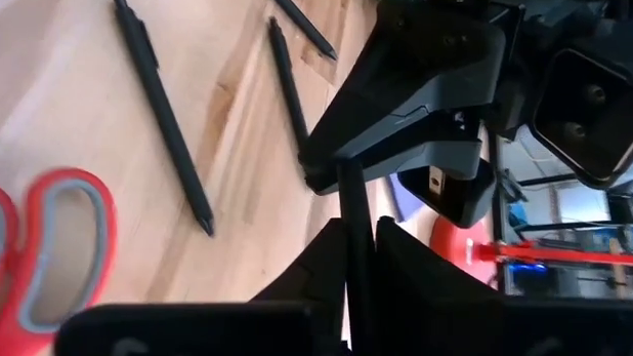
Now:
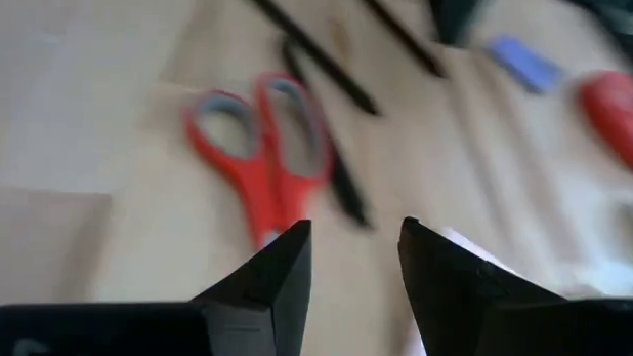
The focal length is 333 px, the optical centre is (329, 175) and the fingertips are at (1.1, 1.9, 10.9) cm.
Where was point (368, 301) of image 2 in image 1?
out of view
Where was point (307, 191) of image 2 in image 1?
[37, 352]
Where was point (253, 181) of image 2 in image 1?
out of view
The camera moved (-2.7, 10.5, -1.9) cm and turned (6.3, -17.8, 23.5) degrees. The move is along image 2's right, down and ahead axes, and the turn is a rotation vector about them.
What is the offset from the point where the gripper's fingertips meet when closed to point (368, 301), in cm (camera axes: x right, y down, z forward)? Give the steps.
In image 1: out of view, so can't triangulate
Estimated depth ~ 16.4 cm
Right of the camera = (x - centre x) * depth / focal length = (368 - 329) * 16.4 / 333 = 1.9 cm
Down from the camera = (y - centre y) * depth / focal length = (301 - 175) * 16.4 / 333 = 6.2 cm
From the fingertips = (right, down, depth) - fingertips = (1.9, 6.2, 16.4) - (1.1, 1.9, 10.9) = (0.8, 4.3, 5.5) cm
If I closed now, would that point be between the fingertips? no
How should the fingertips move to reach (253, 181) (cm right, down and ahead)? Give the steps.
In image 1: out of view, so can't triangulate
Estimated depth ~ 16.2 cm
Right of the camera = (x - centre x) * depth / focal length = (253 - 329) * 16.2 / 333 = -3.7 cm
Down from the camera = (y - centre y) * depth / focal length = (181 - 175) * 16.2 / 333 = 0.3 cm
From the fingertips = (right, down, depth) - fingertips = (-3.7, 0.3, 16.2) - (1.1, 1.9, 10.9) = (-4.8, -1.6, 5.3) cm
If I closed now, would that point be between the fingertips? no
